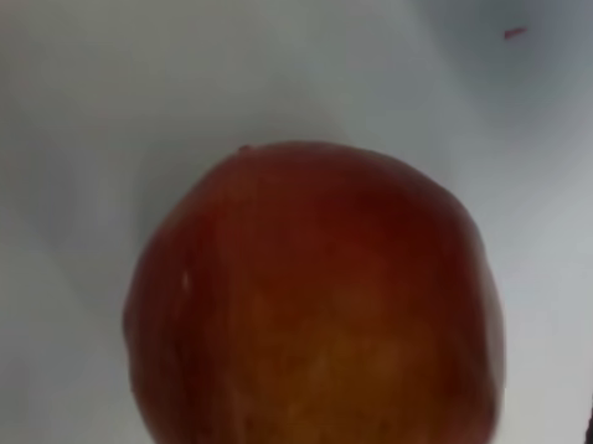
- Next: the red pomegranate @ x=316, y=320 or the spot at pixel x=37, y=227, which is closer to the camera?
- the red pomegranate @ x=316, y=320
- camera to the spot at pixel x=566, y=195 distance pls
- 17.9 centimeters
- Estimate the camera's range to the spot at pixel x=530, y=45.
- 17.8 centimeters
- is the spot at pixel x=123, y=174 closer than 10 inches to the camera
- yep
